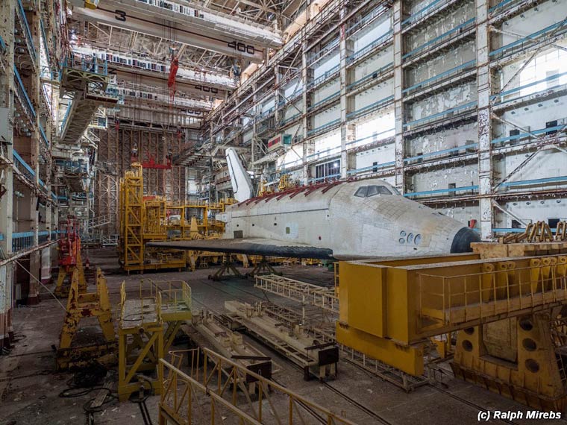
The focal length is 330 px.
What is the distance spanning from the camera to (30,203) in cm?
1252

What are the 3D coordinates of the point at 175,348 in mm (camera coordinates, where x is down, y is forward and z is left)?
(3289, 7887, 2604)

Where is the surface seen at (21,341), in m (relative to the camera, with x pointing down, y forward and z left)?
(3.33, 8.45, 6.79)

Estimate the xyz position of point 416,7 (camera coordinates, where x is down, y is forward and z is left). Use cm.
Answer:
(-1120, 1786, -729)

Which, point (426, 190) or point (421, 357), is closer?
point (421, 357)

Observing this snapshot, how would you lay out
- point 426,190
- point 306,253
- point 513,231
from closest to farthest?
point 306,253
point 513,231
point 426,190

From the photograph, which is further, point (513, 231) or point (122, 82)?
point (122, 82)

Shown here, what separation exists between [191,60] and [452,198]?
35361 millimetres

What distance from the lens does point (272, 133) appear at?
30.5m

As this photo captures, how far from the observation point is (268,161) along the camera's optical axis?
31562 millimetres

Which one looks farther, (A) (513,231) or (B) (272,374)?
(A) (513,231)

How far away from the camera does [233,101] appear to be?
127 feet

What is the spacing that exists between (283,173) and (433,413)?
25.1 meters

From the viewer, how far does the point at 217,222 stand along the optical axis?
25.4 meters

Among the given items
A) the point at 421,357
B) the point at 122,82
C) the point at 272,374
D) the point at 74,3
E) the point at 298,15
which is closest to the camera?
the point at 421,357

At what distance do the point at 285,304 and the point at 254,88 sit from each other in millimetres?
27578

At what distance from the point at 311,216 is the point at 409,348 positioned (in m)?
7.64

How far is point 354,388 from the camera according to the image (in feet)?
18.7

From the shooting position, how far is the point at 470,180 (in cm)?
1505

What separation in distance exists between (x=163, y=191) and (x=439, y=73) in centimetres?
3934

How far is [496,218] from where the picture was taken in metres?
13.9

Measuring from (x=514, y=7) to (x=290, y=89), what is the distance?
728 inches

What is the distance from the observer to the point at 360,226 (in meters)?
8.78
